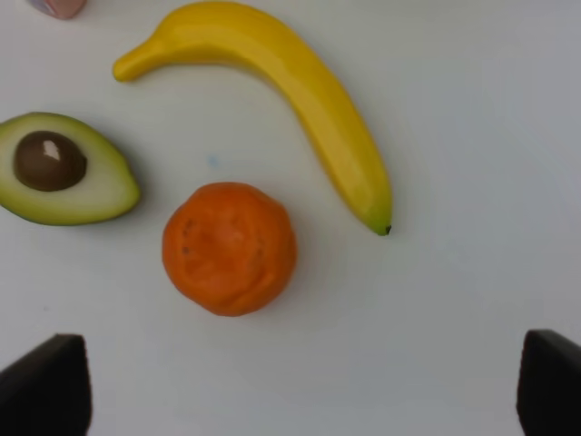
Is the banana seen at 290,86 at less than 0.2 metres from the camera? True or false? False.
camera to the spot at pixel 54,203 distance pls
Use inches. 11.9 inches.
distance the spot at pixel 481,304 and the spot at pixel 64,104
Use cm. 28.7 centimetres.
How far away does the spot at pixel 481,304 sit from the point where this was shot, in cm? 32.6 centimetres.
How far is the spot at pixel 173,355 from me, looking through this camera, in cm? 32.3 centimetres.
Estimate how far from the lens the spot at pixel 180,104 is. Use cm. 35.1 centimetres.
